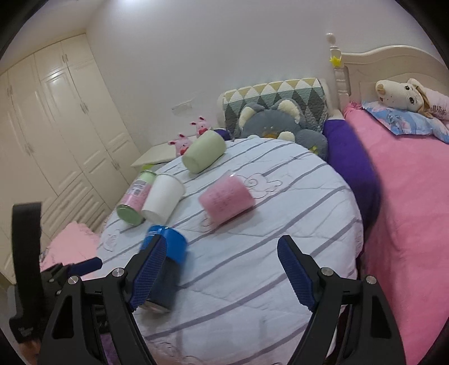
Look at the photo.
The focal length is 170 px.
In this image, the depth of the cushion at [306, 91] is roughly 78.7cm.
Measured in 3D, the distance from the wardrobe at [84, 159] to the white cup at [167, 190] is 179.1cm.
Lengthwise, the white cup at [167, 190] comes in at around 9.9cm.
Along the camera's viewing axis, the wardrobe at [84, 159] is 141.4cm out.
